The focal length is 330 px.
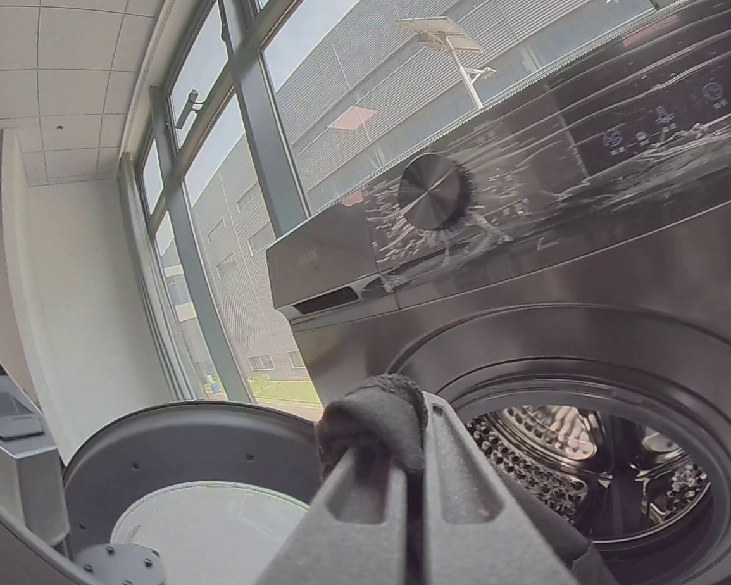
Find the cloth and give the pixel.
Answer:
(373, 419)

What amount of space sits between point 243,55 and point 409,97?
1.025 meters

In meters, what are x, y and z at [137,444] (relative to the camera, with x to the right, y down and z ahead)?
(-0.246, 0.172, 0.316)

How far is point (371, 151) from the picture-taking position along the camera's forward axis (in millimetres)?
1112

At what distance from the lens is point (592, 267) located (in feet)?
0.607

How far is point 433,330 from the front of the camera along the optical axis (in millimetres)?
293

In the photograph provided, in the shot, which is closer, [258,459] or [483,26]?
[258,459]

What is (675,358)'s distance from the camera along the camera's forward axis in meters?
0.169

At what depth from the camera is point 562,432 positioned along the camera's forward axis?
548 millimetres

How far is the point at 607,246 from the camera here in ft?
0.569

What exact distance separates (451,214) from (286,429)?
0.954ft

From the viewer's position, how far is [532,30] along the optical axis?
619mm

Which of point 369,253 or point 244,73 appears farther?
point 244,73

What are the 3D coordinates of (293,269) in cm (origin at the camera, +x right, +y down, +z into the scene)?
(-8.9, -2.7, 40.9)

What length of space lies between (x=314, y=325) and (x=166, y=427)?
20.6 centimetres

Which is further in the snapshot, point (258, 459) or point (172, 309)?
point (172, 309)

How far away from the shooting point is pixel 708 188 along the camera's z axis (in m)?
0.120

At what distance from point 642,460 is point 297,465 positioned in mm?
587
